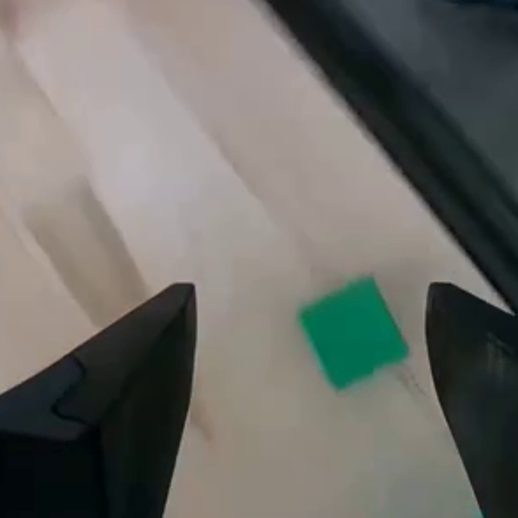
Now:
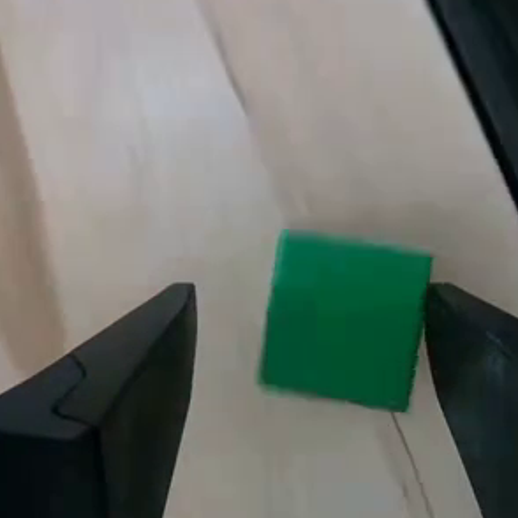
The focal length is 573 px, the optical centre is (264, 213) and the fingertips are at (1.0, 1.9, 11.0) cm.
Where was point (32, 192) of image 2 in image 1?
[135, 273]
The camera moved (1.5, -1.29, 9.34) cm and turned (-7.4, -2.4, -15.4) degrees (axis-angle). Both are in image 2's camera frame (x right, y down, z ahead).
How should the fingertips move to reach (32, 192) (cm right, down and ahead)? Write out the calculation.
Match in image 1: (135, 273)
Lens distortion: small
Without the rotation = (135, 273) rotated by (7.4, 2.4, 15.4) degrees = (159, 167)
Disparity in x = 159 - 32 = 127 px
Pixels from centre = 159 - 264 = -105 px
Depth = (focal length * move right - pixels from centre * move ahead) / disparity = (573 * 1.5 - (-105) * 9.34) / 127 = (859.5 - (-980.7)) / 127 = 1840.2 / 127 = 14.5 cm
Right of the camera = (x - centre x) * depth / focal length = (32 - 264) * 14.5 / 573 = -5.9 cm
Down from the camera = (y - centre y) * depth / focal length = (192 - 213) * 14.5 / 573 = -0.5 cm
From the fingertips = (right, down, depth) - fingertips = (-5.9, -0.5, 14.5) - (1.0, 1.9, 11.0) = (-6.9, -2.4, 3.5) cm
Between the fingers? no
